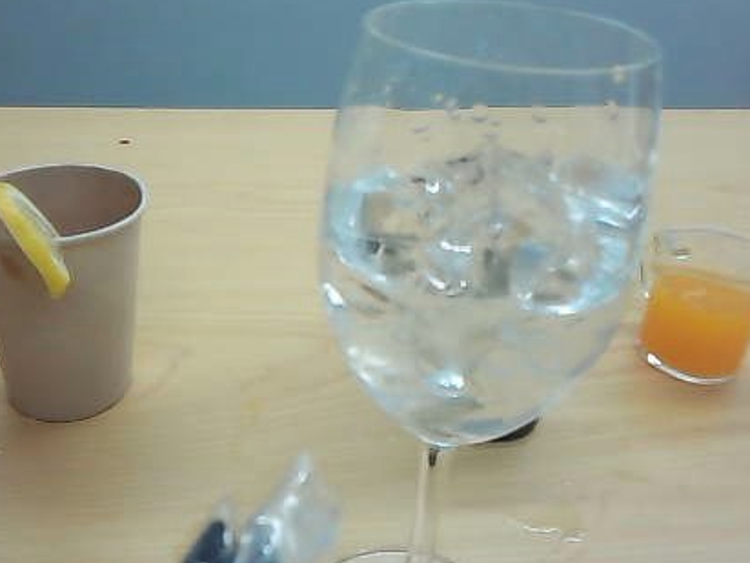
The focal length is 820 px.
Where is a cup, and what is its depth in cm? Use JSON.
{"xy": [66, 348], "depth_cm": 33.4}
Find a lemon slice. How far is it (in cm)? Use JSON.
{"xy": [30, 226], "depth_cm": 28.2}
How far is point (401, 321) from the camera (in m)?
0.179
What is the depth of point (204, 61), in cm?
171.9
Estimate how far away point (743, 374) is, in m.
0.418
